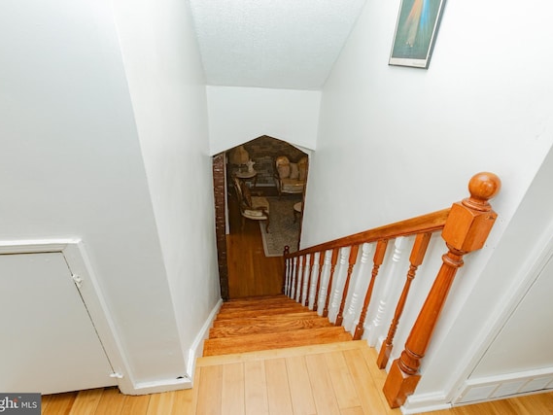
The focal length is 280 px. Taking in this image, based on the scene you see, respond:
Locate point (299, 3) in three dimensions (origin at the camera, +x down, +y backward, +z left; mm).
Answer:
(-1273, -1754, -147)

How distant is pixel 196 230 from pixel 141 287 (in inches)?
36.7

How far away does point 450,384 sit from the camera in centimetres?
118

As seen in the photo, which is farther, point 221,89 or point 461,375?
point 221,89

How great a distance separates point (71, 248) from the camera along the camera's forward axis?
3.02 ft

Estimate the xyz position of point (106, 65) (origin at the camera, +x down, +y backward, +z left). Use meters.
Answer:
(-0.34, -0.70, 0.41)

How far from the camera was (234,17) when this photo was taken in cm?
185

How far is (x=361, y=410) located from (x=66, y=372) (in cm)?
130

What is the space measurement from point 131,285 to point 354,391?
1.11 meters

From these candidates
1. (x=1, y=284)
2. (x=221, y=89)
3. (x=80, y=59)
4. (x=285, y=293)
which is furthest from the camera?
(x=285, y=293)

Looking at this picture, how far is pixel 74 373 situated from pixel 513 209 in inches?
68.6

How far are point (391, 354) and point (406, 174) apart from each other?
0.87 m

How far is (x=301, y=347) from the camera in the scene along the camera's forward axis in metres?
1.52

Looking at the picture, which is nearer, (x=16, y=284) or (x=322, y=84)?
(x=16, y=284)

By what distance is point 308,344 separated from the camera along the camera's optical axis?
1.63 metres

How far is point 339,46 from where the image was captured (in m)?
2.12

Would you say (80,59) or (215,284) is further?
(215,284)

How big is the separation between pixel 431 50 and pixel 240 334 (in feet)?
6.33

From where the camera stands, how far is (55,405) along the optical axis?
4.24ft

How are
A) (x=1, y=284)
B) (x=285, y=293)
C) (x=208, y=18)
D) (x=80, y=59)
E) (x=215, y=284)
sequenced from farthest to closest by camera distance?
(x=285, y=293) > (x=215, y=284) > (x=208, y=18) > (x=1, y=284) > (x=80, y=59)

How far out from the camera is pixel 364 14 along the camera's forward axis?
5.78ft

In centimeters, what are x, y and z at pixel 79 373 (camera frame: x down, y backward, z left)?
(72, -125, 86)

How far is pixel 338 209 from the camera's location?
2166 mm
